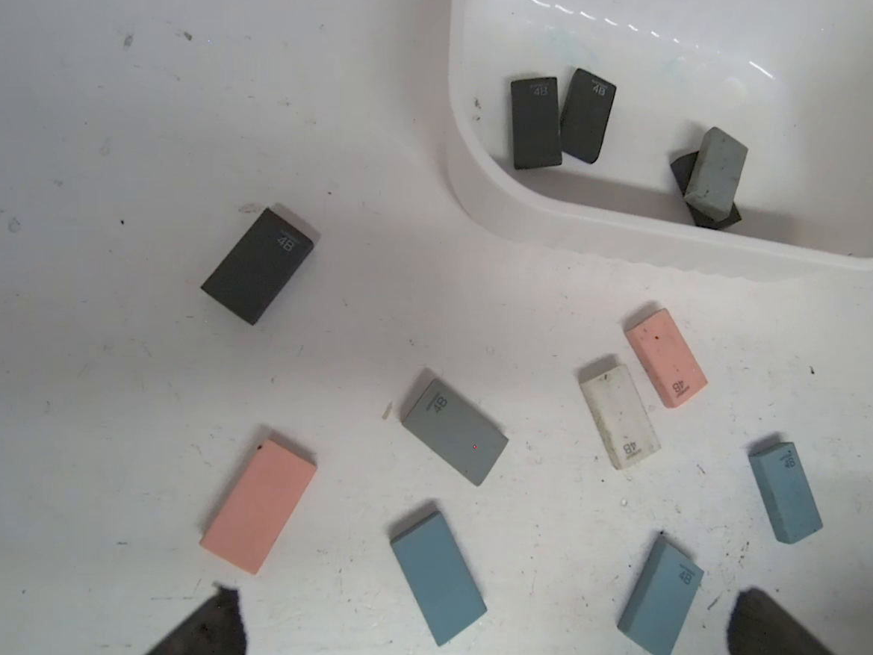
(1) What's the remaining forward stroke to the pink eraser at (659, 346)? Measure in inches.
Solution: 6.7 in
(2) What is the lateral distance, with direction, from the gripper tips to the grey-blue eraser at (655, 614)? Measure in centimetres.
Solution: 8.3 cm to the right
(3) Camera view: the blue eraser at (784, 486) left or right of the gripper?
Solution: right
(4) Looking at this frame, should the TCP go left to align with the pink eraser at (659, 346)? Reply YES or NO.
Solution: NO
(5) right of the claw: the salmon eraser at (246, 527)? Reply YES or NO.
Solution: NO
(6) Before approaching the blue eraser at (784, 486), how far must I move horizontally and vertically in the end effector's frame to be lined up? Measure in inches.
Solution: 6.4 in to the right, then 4.1 in down
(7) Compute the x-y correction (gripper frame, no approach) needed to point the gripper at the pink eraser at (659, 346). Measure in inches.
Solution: 3.7 in to the right, then 1.5 in down
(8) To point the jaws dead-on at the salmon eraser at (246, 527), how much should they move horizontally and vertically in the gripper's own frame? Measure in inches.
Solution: 3.7 in to the left, then 2.7 in down
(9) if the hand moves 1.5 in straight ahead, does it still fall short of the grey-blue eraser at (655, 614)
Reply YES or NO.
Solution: YES
